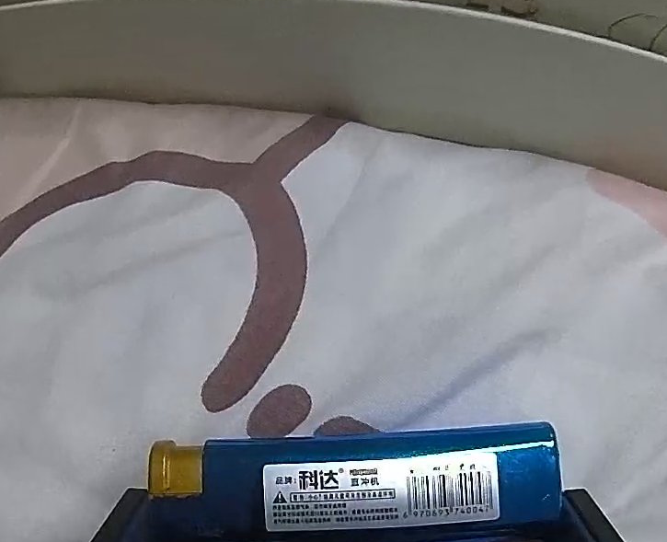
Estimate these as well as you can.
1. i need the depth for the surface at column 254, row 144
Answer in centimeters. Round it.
16 centimeters
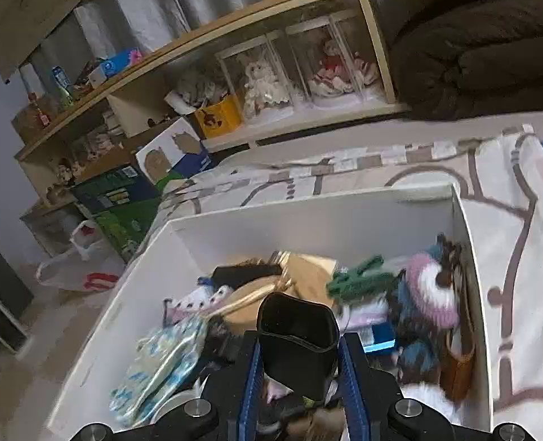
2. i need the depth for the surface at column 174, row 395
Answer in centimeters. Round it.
23 centimeters
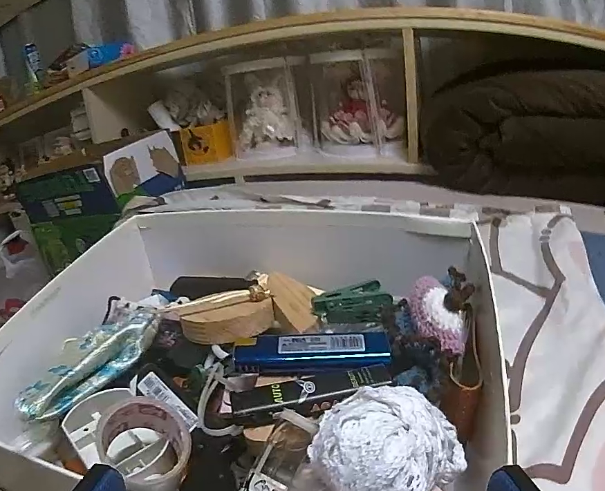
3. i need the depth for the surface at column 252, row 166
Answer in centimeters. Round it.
84 centimeters
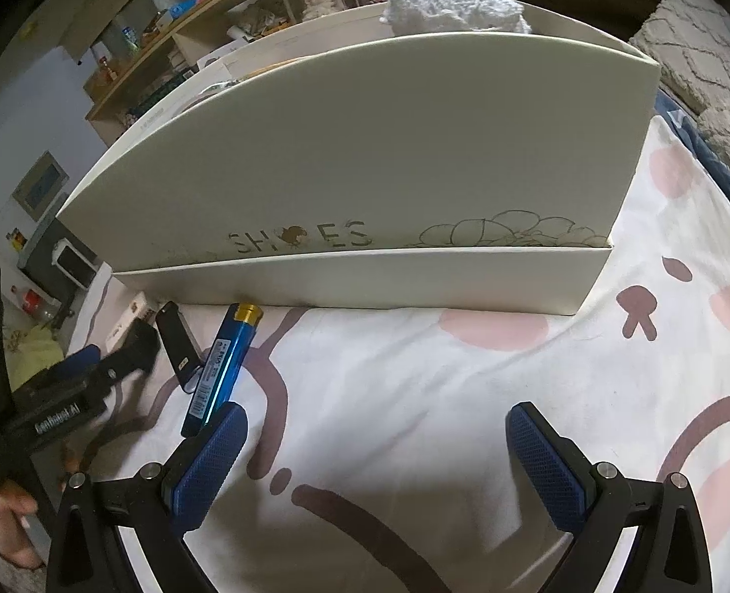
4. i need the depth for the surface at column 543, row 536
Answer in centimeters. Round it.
7 centimeters
